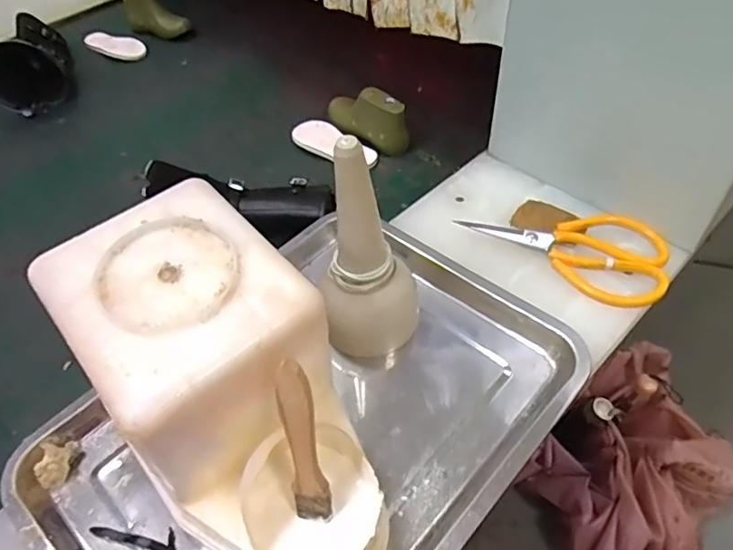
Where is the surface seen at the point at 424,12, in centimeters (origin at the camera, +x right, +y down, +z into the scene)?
(6.6, -30.0, 64.7)

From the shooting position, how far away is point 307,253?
1.900 ft

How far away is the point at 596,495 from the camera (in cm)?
104.0

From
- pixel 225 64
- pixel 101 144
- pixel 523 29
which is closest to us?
pixel 523 29

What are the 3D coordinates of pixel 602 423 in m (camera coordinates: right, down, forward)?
(0.422, 0.265, 1.066)

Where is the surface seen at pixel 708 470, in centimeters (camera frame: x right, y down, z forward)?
(60.7, 34.6, 106.5)

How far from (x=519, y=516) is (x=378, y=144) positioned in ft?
2.76

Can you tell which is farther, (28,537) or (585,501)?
(585,501)

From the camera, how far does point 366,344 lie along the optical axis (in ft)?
1.60

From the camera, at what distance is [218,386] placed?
1.025 feet

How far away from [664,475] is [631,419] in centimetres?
11.9

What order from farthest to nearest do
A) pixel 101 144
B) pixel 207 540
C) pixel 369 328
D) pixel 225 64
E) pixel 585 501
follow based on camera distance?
pixel 585 501 > pixel 225 64 > pixel 101 144 > pixel 369 328 > pixel 207 540

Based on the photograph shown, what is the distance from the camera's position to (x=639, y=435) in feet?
3.75

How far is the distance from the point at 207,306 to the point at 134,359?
0.05 m

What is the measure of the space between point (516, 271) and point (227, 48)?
2.104ft

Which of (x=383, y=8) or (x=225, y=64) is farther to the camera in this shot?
(x=225, y=64)

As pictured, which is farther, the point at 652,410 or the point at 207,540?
the point at 652,410

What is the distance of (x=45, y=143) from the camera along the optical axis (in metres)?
0.84

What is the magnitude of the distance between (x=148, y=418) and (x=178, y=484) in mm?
80

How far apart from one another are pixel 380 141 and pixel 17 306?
465mm

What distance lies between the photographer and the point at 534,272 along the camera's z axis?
1.823 feet

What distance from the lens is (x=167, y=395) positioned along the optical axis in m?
0.30

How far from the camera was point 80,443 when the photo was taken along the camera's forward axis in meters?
0.46
